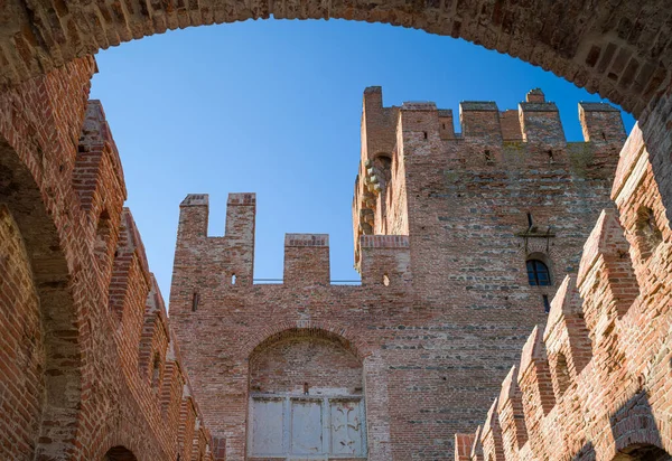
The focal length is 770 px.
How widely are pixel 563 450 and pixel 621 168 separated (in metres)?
3.46

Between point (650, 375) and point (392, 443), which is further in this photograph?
point (392, 443)

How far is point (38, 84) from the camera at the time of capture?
4.80 meters

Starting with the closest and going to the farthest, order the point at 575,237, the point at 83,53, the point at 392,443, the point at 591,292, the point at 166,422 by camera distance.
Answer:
the point at 83,53
the point at 591,292
the point at 166,422
the point at 392,443
the point at 575,237

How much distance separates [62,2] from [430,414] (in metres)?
12.4

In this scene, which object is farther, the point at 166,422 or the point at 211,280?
the point at 211,280

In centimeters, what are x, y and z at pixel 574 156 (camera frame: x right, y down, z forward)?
(578, -181, 1862)

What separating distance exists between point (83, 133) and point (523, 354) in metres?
5.63

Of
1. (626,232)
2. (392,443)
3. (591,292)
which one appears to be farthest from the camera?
(392,443)

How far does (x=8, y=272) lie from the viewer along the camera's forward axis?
196 inches

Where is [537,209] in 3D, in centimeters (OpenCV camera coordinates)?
(463, -48, 1764)

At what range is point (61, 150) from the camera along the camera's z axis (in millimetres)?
5246

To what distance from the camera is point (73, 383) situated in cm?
562

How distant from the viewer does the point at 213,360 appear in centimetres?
1550

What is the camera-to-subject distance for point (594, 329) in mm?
6699

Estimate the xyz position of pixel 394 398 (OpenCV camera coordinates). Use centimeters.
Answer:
(115, 329, 1497)

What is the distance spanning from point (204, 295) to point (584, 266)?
10.9 meters

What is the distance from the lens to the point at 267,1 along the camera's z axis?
13.5ft

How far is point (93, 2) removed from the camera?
3736 millimetres

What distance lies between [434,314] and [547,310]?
7.91 ft

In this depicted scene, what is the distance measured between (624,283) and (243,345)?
34.6 feet

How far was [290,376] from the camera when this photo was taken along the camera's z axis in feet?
51.7

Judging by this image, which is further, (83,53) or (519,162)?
(519,162)
